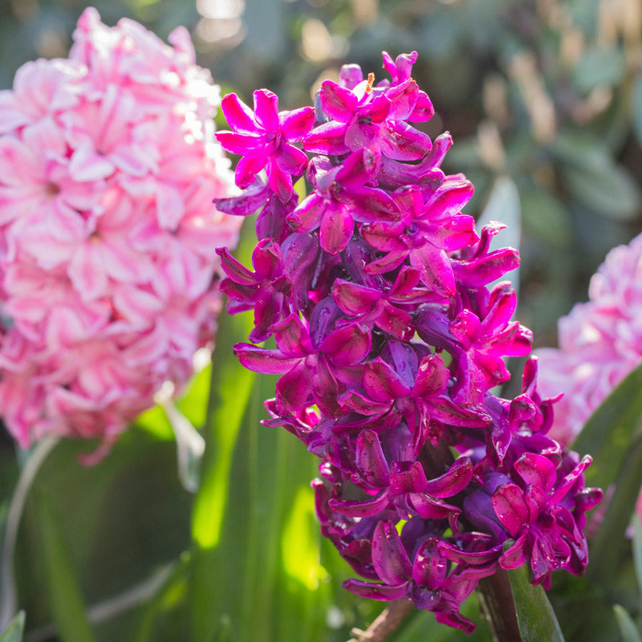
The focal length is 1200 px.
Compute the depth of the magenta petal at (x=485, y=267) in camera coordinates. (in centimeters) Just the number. 31.1
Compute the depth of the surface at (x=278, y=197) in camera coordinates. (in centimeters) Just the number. 31.5
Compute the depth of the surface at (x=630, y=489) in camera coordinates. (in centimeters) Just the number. 40.4
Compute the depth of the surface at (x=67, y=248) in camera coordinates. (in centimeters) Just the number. 42.8
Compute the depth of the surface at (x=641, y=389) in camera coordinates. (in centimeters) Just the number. 39.8
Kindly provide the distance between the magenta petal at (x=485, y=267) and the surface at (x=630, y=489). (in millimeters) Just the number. 132
